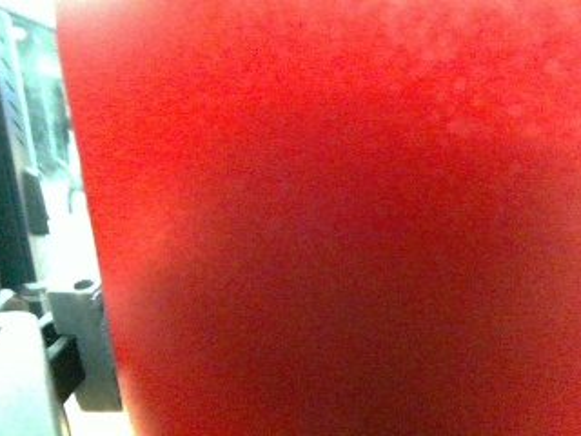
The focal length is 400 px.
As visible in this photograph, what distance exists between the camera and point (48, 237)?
127.9 cm

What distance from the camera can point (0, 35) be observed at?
3.496ft

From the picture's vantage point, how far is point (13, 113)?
1.094m

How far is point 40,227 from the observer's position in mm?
1186

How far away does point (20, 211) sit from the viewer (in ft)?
3.656

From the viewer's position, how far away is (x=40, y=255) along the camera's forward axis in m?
1.216

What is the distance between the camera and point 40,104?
1406 mm

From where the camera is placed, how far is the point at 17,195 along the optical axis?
110.0cm
